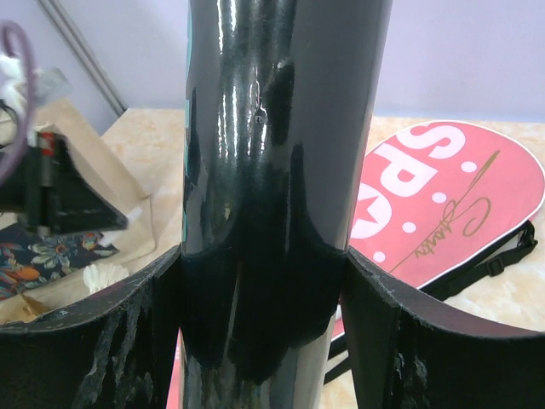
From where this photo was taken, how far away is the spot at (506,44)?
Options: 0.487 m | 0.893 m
0.487 m
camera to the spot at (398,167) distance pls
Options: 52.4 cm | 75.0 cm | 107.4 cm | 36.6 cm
52.4 cm
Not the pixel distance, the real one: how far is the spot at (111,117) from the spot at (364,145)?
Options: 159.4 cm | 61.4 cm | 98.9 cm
98.9 cm
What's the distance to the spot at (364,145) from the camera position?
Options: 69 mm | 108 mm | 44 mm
108 mm
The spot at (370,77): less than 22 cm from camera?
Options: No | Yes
Yes
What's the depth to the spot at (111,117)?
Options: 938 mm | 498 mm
938 mm
